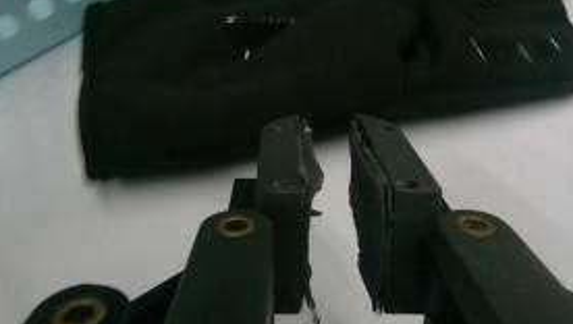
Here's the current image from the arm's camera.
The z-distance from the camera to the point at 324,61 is 15 cm.
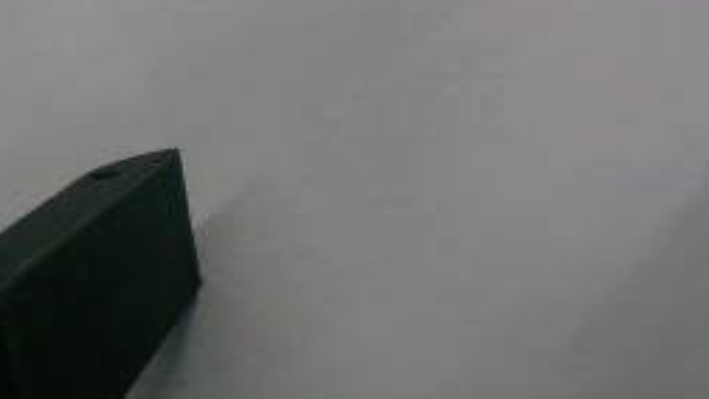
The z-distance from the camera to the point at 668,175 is 10 cm.
